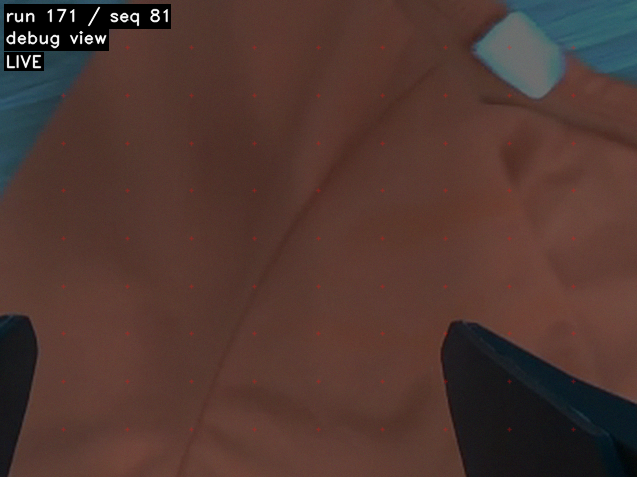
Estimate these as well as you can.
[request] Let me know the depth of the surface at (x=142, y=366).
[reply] ~24.6 cm
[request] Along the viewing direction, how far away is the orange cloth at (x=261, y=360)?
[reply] ~25.0 cm
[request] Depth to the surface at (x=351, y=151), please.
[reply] ~24.4 cm
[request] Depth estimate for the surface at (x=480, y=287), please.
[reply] ~25.5 cm
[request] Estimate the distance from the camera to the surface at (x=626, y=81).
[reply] ~25.2 cm
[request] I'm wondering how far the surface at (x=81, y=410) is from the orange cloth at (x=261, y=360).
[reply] ~6.6 cm
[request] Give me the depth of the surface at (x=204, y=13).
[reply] ~23.4 cm
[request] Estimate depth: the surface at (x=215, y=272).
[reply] ~24.5 cm
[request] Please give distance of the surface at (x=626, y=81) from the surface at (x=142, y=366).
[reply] ~19.1 cm
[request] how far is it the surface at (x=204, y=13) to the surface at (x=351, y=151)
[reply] ~6.6 cm
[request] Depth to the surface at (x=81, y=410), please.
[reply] ~24.6 cm
